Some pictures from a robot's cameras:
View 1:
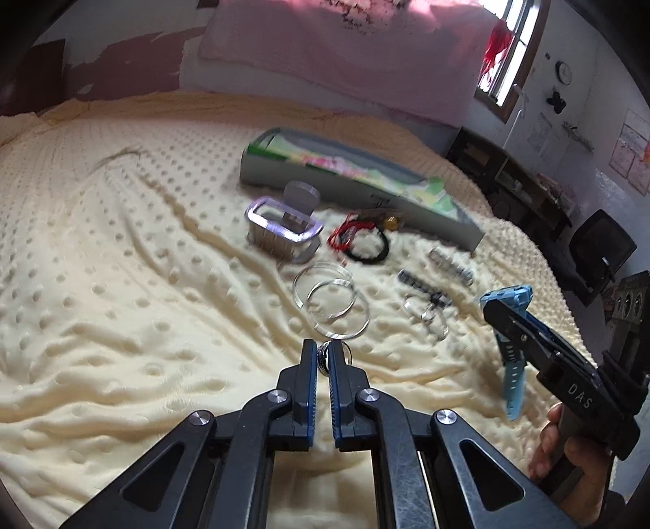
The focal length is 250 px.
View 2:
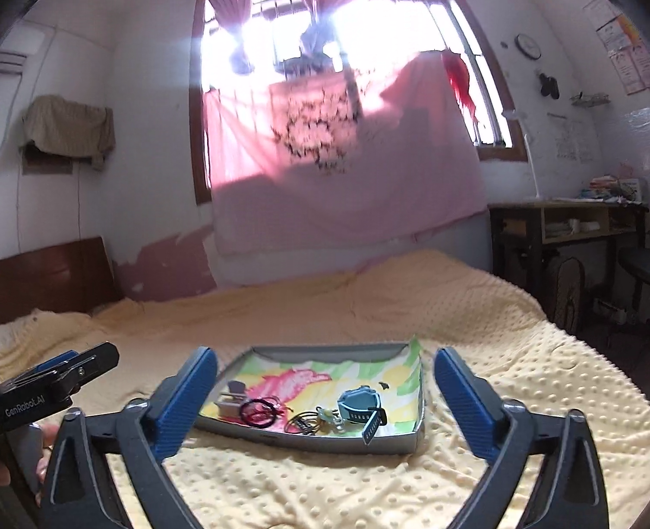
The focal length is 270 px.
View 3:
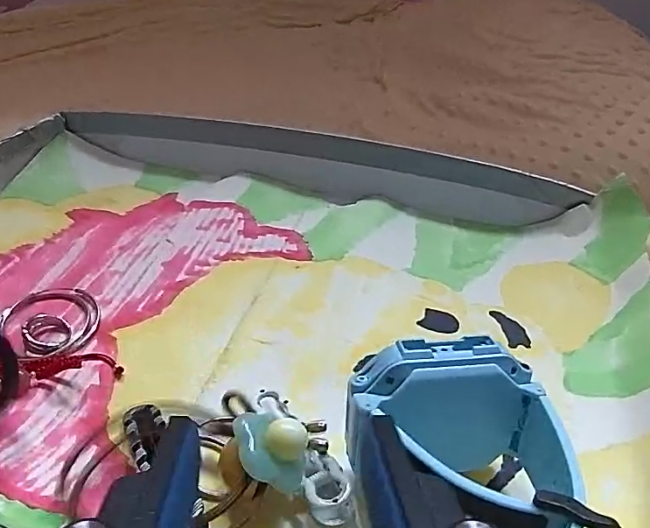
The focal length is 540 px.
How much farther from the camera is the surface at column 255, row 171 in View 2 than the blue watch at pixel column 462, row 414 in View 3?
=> 108.1 centimeters
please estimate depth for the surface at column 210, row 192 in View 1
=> 22.3 centimeters
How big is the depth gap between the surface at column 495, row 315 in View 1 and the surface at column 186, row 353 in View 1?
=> 3.7 centimeters
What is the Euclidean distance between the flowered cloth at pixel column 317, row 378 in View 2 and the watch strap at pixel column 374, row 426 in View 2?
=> 20.7 centimeters
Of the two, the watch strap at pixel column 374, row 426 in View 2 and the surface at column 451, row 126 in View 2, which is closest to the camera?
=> the watch strap at pixel column 374, row 426 in View 2
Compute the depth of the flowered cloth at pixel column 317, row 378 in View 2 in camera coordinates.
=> 44.3 centimeters
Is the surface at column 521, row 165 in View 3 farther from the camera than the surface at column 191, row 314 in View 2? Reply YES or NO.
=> NO
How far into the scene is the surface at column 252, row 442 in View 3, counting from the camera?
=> 13.4 centimeters
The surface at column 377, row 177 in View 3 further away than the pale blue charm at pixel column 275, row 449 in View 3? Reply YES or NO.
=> YES
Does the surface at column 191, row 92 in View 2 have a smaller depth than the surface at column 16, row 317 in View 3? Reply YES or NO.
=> NO
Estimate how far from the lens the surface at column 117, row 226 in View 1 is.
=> 15.5 centimeters
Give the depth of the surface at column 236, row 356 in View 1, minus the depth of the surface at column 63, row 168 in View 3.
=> -19.0 centimeters
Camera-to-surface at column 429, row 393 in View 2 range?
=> 32.4 centimeters
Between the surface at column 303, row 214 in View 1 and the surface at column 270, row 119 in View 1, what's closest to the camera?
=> the surface at column 303, row 214 in View 1
